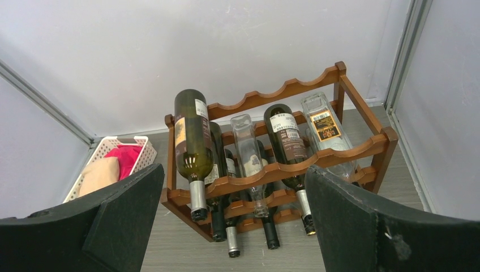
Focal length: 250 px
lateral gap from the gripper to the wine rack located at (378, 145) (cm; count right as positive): +24.8
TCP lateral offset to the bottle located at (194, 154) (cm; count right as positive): -7.7
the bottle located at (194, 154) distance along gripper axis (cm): 19.3
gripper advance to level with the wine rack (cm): 17.7
